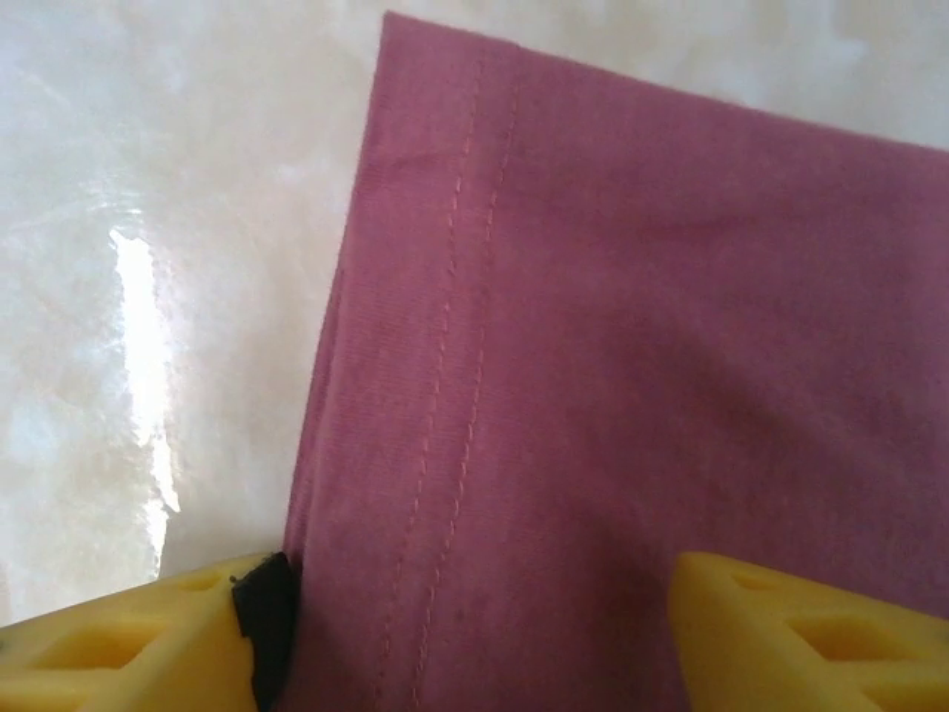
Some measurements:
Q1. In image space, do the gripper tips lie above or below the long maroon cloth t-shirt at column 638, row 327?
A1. below

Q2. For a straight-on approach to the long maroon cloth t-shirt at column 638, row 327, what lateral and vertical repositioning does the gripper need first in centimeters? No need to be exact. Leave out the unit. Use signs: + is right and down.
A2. 3, -3

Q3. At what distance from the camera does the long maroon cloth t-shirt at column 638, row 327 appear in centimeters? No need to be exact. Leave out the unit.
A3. 10

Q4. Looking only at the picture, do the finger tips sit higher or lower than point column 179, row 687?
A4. higher

